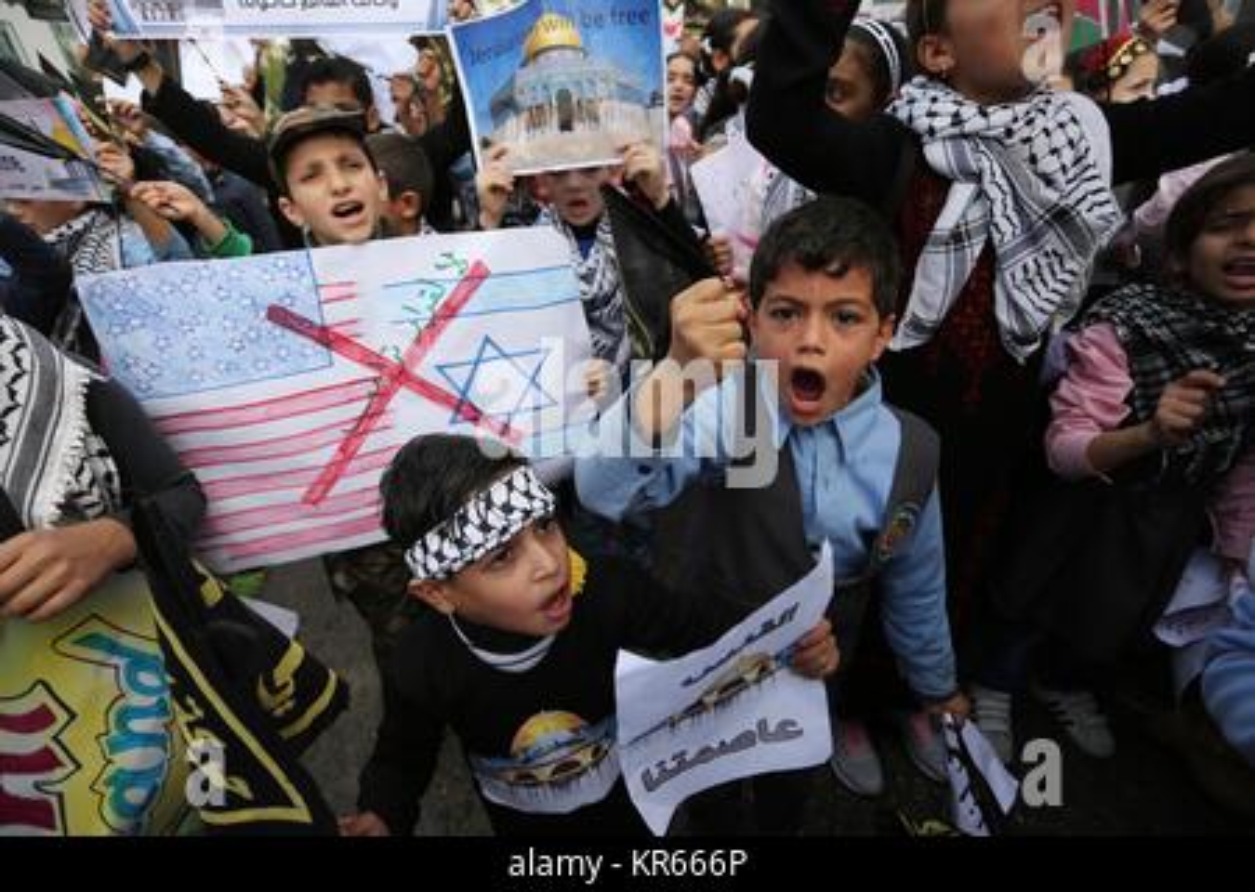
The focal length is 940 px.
the checkered scarf at (x=1010, y=207) observed depth:
1.22 meters.
